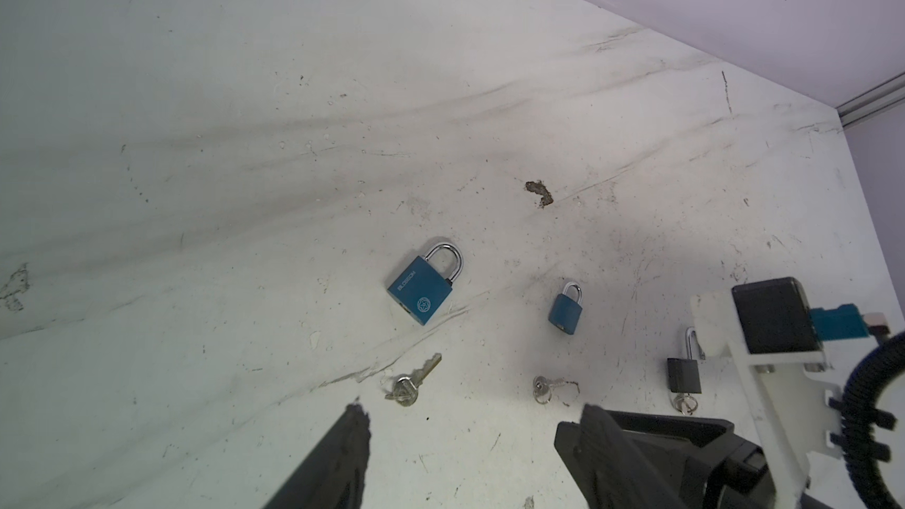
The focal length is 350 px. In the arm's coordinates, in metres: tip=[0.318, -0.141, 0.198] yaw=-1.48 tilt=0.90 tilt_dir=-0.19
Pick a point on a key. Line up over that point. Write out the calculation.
Key: pixel (406, 384)
Going straight down, the gripper lands at: (391, 400)
Gap right in the picture: about 0.010 m
Gap up in the picture: about 0.009 m
Picture right, in the arm's axes = (cos(yaw), sin(yaw)) = (cos(-1.48), sin(-1.48)) = (0.091, -0.996)
Picture up, in the arm's axes = (-sin(yaw), cos(yaw)) = (0.996, 0.091)
Move = gap right * picture right + gap up * picture up = 0.010 * (0.091, -0.996) + 0.009 * (0.996, 0.091) = (0.010, -0.009) m
Target = tip + move = (0.318, -0.141) + (0.010, -0.009) = (0.328, -0.150) m
Length of the move = sqrt(0.010^2 + (-0.009)^2) = 0.013 m
Lined up to begin with (within 0.02 m)? 0.013 < 0.02, so yes
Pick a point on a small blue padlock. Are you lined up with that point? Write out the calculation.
Small blue padlock: pixel (567, 307)
Going straight down, the gripper lands at: (391, 400)
Gap right in the picture: about 0.144 m
Gap up in the picture: about 0.065 m
Picture right, in the arm's axes = (cos(yaw), sin(yaw)) = (cos(-1.48), sin(-1.48)) = (0.091, -0.996)
Picture up, in the arm's axes = (-sin(yaw), cos(yaw)) = (0.996, 0.091)
Move = gap right * picture right + gap up * picture up = 0.144 * (0.091, -0.996) + 0.065 * (0.996, 0.091) = (0.078, -0.138) m
Target = tip + move = (0.318, -0.141) + (0.078, -0.138) = (0.396, -0.279) m
Length of the move = sqrt(0.078^2 + (-0.138)^2) = 0.159 m
Lined up (within 0.02 m)? 0.159 >= 0.02, so no
